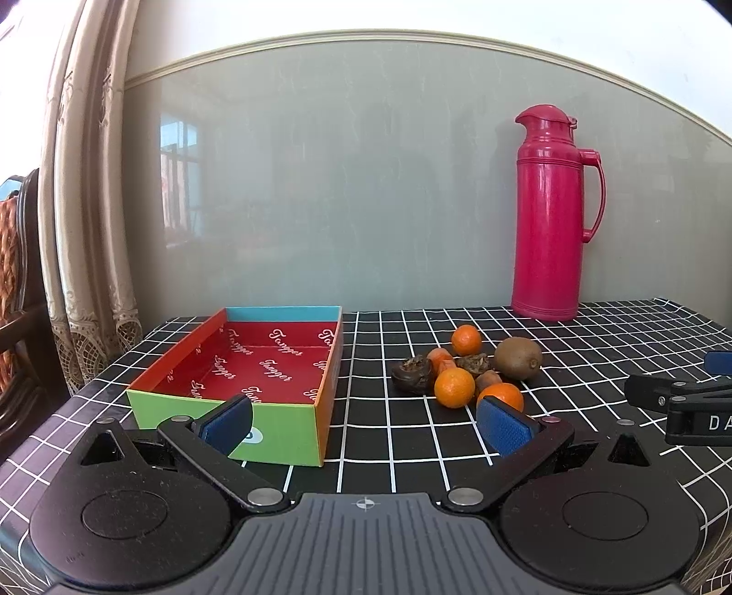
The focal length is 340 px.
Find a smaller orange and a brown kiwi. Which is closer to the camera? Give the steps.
Smaller orange: at (466, 339), depth ~ 42.3 cm
Brown kiwi: at (517, 358), depth ~ 35.2 cm
Compare the depths: 35.2 < 42.3
Closer to the camera: brown kiwi
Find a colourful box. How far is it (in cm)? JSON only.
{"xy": [278, 356], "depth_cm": 44.5}
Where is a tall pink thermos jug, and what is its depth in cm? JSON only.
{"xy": [552, 234], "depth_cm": 52.0}
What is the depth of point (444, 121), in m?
0.567
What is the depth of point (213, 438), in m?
0.097
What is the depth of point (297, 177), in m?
0.599
